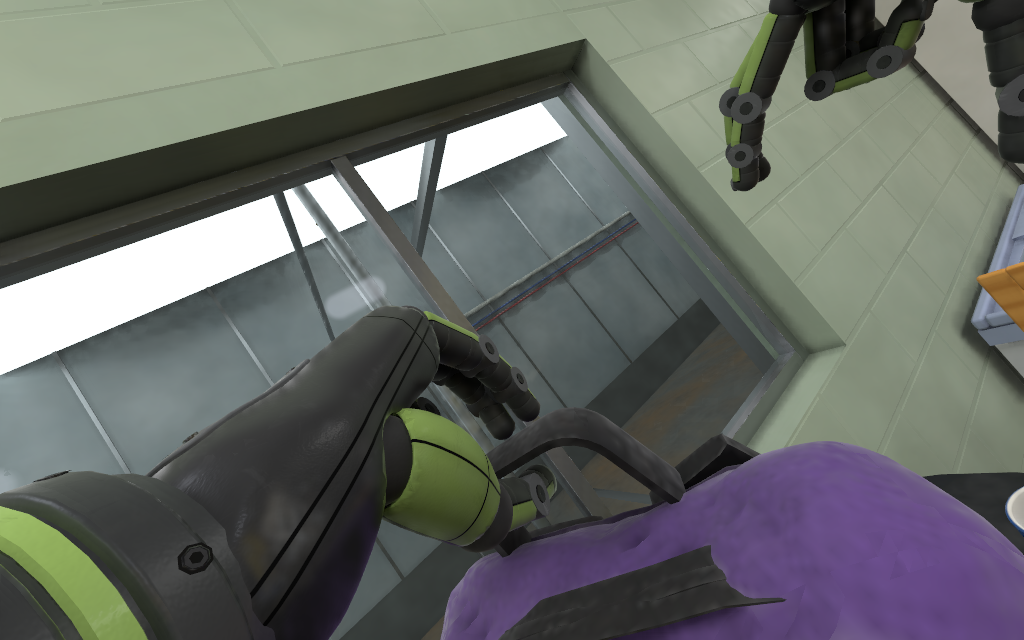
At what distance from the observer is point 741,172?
0.226 metres

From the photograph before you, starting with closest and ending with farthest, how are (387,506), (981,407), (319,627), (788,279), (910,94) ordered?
(319,627), (387,506), (788,279), (981,407), (910,94)

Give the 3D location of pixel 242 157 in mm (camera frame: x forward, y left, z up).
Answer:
(715, 515, 310)

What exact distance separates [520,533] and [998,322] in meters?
1.706

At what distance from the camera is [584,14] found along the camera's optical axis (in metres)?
1.130

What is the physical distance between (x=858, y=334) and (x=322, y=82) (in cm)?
144.9

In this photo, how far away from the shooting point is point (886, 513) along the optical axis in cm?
10.3

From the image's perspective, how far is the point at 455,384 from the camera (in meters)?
0.190

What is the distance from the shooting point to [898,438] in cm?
93.2

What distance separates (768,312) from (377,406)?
125.8 cm

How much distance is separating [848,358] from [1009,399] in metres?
0.696

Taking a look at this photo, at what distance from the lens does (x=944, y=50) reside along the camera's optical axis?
1.807 metres

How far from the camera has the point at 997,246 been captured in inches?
55.28

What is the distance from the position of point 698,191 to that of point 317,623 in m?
1.236

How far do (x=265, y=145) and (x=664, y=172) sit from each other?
1021mm

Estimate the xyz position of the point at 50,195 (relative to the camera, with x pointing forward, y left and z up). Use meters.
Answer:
(0.566, 0.698, 0.188)

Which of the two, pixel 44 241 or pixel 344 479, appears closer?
pixel 344 479

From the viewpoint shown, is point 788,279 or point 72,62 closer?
point 72,62

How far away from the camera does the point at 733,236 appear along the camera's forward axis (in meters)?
1.068

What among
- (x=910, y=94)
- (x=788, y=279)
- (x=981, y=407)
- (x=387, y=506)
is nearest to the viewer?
(x=387, y=506)

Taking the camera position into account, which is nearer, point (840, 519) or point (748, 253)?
point (840, 519)

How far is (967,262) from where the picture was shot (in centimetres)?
138.0

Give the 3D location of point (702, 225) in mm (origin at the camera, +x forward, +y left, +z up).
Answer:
(1120, -570, 283)
